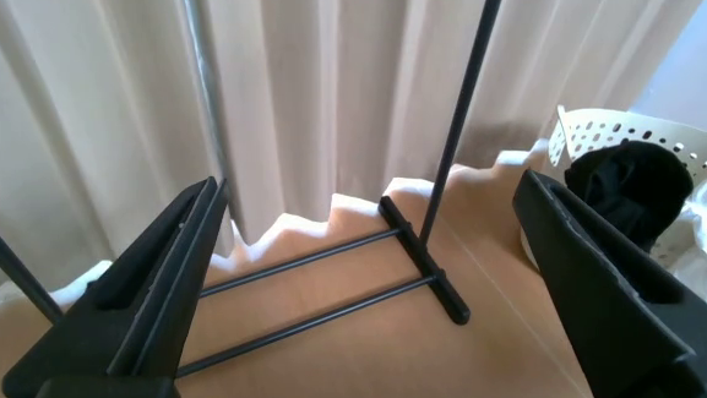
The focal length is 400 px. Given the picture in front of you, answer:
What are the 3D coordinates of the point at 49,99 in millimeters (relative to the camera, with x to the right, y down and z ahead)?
(-460, -150, 588)

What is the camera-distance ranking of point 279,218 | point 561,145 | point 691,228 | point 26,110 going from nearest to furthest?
point 26,110
point 691,228
point 561,145
point 279,218

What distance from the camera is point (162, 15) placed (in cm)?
58.8

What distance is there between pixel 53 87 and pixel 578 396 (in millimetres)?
1109

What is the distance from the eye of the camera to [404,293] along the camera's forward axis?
3.209ft

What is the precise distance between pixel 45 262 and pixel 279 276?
1.655ft

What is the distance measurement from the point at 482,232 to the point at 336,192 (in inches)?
16.80

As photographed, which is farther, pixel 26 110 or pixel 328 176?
pixel 328 176

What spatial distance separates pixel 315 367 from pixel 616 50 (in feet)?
4.02

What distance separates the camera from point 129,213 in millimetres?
803

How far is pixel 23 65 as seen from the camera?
0.55m

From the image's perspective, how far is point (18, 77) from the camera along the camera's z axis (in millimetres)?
574

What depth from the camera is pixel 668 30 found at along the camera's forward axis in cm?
120.9

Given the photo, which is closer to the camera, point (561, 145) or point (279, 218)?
point (561, 145)

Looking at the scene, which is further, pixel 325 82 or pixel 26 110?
pixel 325 82

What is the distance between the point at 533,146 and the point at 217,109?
3.600 ft

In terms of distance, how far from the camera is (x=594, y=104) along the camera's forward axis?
1362 millimetres

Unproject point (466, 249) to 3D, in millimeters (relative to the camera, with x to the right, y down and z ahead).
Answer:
(302, 135, 1092)

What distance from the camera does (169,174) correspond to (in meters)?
0.82

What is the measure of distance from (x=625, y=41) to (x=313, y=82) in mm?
984

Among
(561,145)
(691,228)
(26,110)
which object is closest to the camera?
(26,110)

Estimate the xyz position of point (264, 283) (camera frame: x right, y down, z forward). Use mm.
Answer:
(-220, 206, 972)

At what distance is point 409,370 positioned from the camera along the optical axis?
2.777ft
